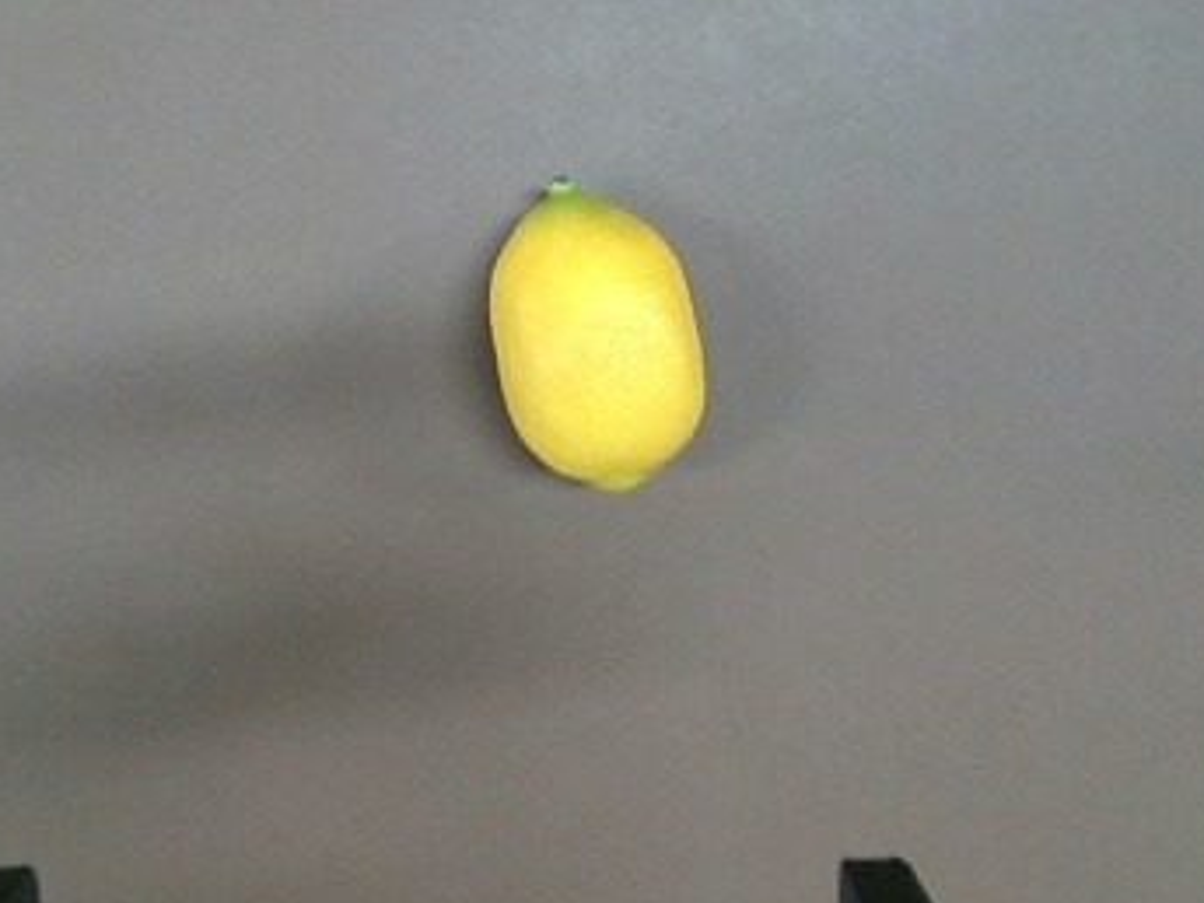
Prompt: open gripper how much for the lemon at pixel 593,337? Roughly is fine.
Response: I'd say 6 centimeters.

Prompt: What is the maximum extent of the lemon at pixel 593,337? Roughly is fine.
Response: Best guess, 9 centimeters.

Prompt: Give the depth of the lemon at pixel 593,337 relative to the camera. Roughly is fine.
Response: Approximately 38 centimeters.

